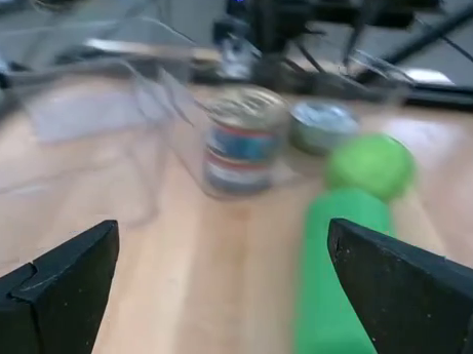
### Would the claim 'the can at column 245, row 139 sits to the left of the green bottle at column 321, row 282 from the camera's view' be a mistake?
No.

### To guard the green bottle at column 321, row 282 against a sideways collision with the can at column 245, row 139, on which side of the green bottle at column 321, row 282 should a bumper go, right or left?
Left.

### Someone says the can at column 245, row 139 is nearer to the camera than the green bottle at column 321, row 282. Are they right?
No.

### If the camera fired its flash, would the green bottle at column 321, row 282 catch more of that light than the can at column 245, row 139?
Yes.

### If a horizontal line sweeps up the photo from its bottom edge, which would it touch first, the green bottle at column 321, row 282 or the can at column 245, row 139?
The green bottle.

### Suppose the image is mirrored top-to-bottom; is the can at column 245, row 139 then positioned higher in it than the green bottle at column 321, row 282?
No.

